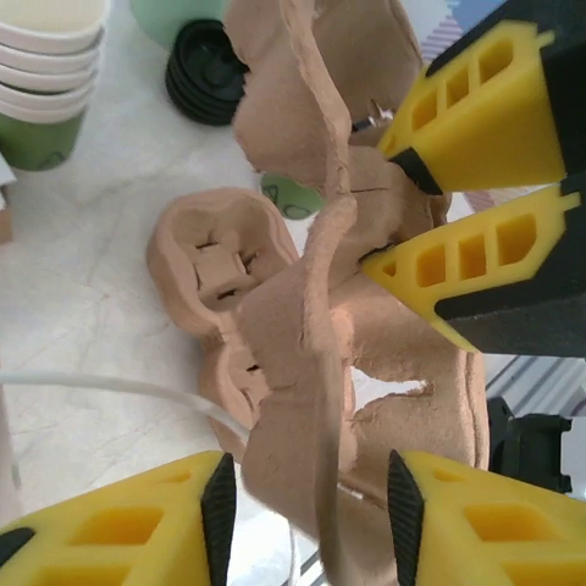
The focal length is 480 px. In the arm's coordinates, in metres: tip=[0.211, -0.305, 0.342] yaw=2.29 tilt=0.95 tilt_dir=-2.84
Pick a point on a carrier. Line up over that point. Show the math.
Carrier: at (291, 318)
Where the gripper would land: (231, 480)
Error right in the picture ≈ -0.004 m
Error up in the picture ≈ 0.034 m
Picture right, in the arm's axes = (cos(yaw), sin(yaw)) = (cos(2.29), sin(2.29)) = (-0.659, 0.752)
Picture up, in the arm's axes = (-sin(yaw), cos(yaw)) = (-0.752, -0.659)
Move = error right · picture right + error up · picture up = -0.004 · (-0.659, 0.752) + 0.034 · (-0.752, -0.659) = (-0.023, -0.025) m
Goal = tip + move = (0.211, -0.305) + (-0.023, -0.025) = (0.188, -0.330) m
Distance to move = √((-0.023)² + (-0.025)²) = 0.034 m
Lined up already (within 0.02 m)? 0.034 ≥ 0.02, so no
